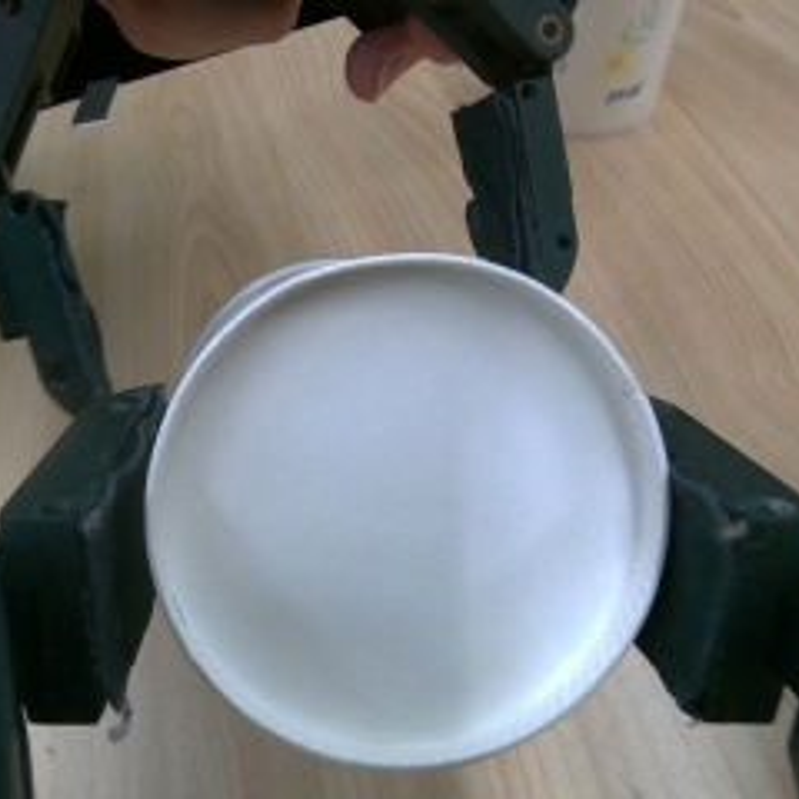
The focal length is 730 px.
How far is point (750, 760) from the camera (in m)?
0.17
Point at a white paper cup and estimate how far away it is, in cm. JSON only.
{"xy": [407, 504], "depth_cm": 8.3}
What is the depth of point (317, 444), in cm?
8.4
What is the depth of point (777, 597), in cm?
7.2
